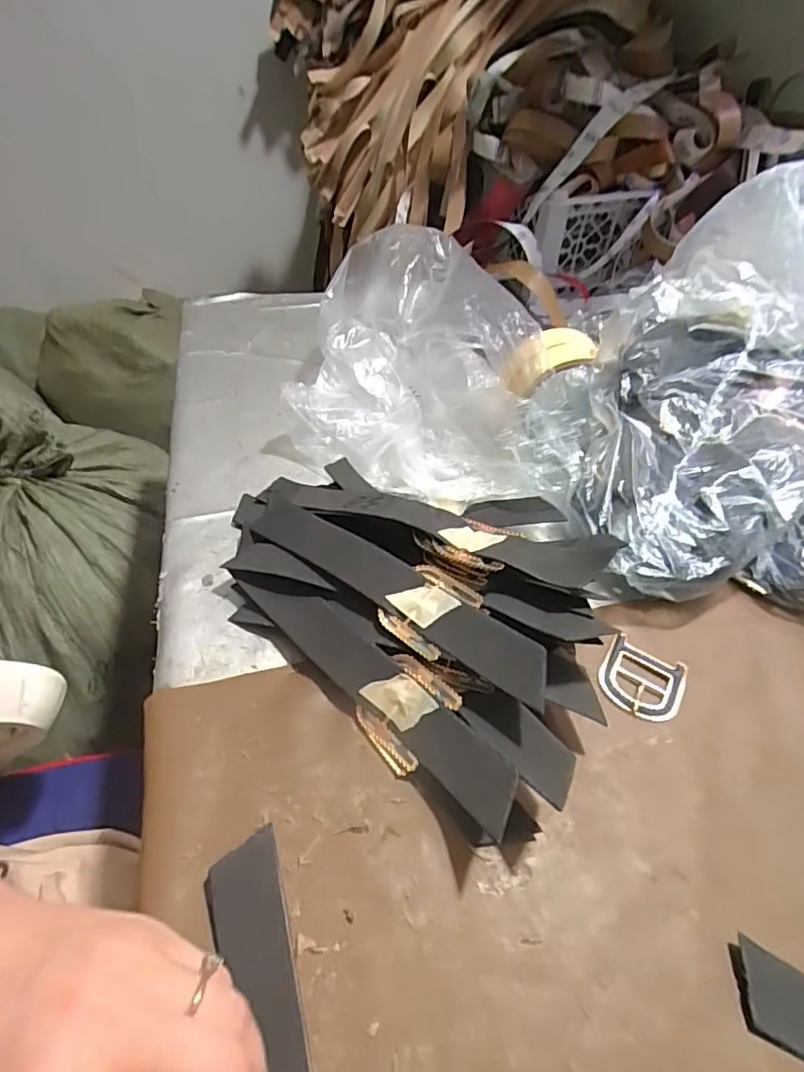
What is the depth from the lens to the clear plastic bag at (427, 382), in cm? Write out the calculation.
Opposite edges: (425, 227), (427, 502)
Actual size parallel to the image plane ≈ 24.8 cm
Size in pixels = sqrt((427 - 425)^2 + (502 - 227)^2) = 275 px
Focal length ≈ 550 px
Depth = focal length * actual size / size in pixels = 550 * 24.8 / 275 = 49.6 cm
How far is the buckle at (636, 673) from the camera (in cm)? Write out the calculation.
Opposite edges: (601, 663), (681, 704)
Actual size parallel to the image plane ≈ 5.6 cm
Size in pixels = sqrt((681 - 601)^2 + (704 - 663)^2) = 90 px
Depth = focal length * actual size / size in pixels = 550 * 5.6 / 90 = 34.2 cm
